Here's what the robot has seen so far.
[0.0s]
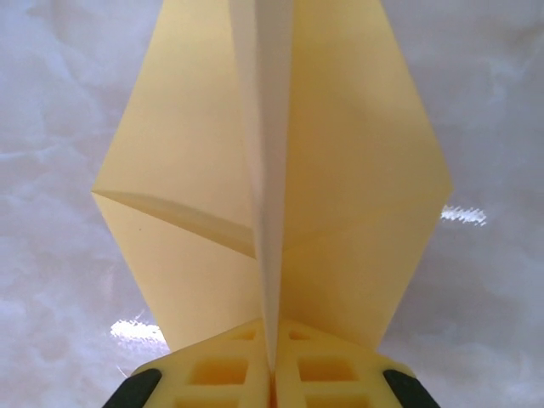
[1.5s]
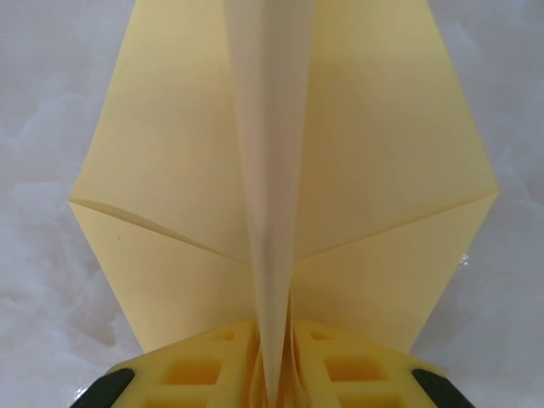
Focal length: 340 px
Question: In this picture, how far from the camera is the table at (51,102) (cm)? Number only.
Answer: 9.0

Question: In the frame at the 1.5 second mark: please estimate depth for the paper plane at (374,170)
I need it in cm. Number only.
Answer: 9.3

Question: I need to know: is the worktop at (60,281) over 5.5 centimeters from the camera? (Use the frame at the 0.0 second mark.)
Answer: yes

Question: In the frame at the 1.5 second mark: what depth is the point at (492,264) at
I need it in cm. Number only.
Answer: 9.1

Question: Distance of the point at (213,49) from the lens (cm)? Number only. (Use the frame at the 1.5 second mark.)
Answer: 9.3

